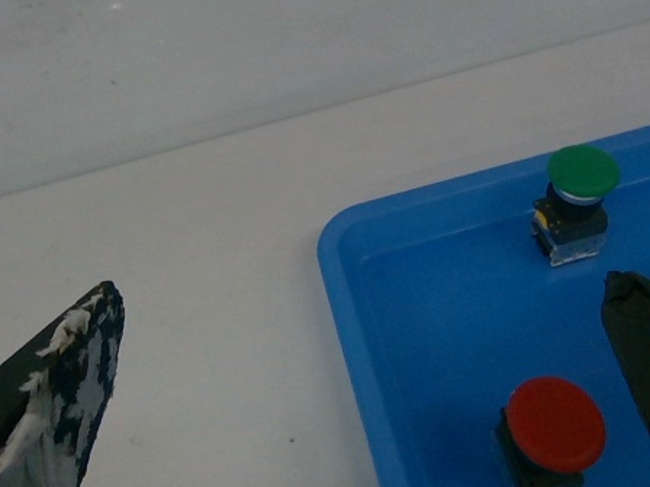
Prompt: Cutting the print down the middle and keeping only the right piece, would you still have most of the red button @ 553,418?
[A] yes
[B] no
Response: A

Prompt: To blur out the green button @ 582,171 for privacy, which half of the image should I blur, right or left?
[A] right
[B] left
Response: A

